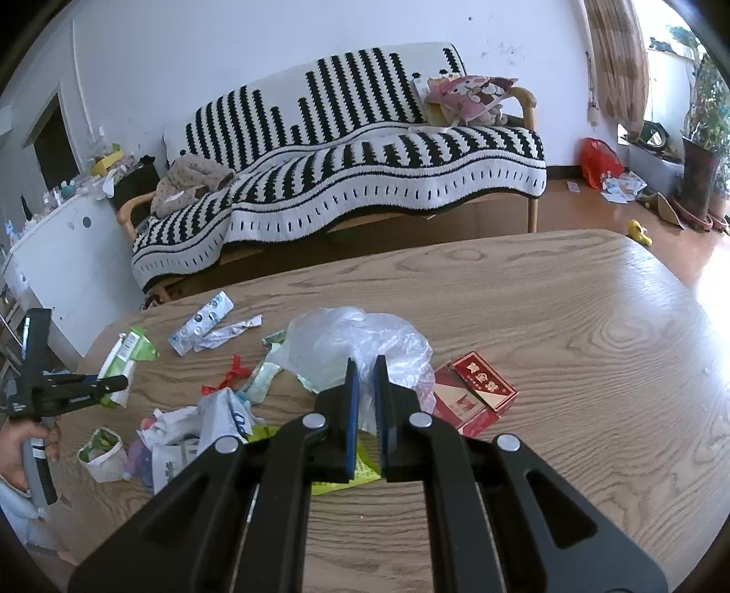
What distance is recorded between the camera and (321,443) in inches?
2.75

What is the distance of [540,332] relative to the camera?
23.9 cm

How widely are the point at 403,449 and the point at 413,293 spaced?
261 mm

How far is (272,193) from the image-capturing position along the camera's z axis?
2.566ft

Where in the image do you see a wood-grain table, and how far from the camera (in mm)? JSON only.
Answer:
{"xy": [570, 342], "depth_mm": 218}

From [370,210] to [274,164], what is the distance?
62.0 centimetres

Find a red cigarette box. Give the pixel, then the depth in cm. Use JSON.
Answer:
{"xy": [479, 394], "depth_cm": 18.7}

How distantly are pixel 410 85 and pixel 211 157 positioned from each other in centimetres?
101.4

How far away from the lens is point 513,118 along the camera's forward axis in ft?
2.638

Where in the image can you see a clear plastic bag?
(346, 342)

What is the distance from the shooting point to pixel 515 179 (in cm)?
76.7

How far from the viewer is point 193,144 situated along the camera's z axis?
1.069 meters

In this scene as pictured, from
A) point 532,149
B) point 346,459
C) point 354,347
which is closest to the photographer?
point 346,459

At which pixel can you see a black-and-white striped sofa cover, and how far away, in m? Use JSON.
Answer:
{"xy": [365, 182], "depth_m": 0.770}

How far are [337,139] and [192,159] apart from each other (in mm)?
721

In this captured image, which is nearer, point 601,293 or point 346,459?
point 346,459

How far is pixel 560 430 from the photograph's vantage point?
16.4 cm

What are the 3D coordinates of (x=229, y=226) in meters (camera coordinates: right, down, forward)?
(-0.429, -0.228, 0.781)

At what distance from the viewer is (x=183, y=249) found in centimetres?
82.6

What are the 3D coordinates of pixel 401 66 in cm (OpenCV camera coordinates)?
(16.0, -108.7, 96.5)

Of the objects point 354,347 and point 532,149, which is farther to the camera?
point 532,149
